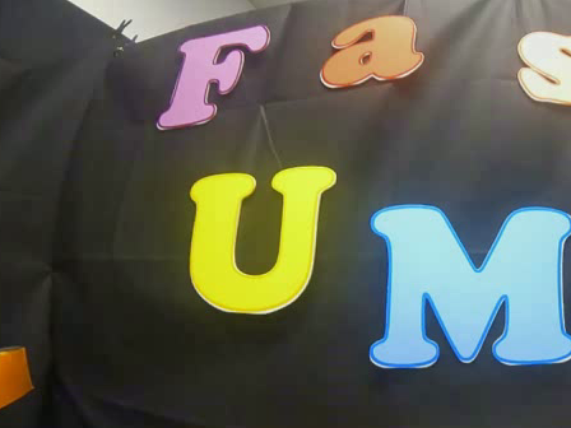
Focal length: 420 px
**Question:** Say which is nearer to the lens: the spot at pixel (516, 364) or the spot at pixel (413, 70).
**Answer:** The spot at pixel (516, 364).

**Question:** Could you estimate how far the spot at pixel (316, 60) is from the camera?
**Answer:** About 85.1 cm.

**Question:** From the camera, how far is the spot at pixel (481, 105)?
**Answer:** About 68.3 cm.

**Question:** Estimate the distance from the camera to the spot at pixel (405, 240).
**Answer:** About 64.6 cm.

**Question:** Measure how far the spot at pixel (516, 364) and the spot at pixel (484, 150) are from each other.
**Answer:** About 43.0 cm.

**Question:** From where this photo was taken, how far away is the spot at pixel (484, 150)?
**Answer:** About 65.2 cm.

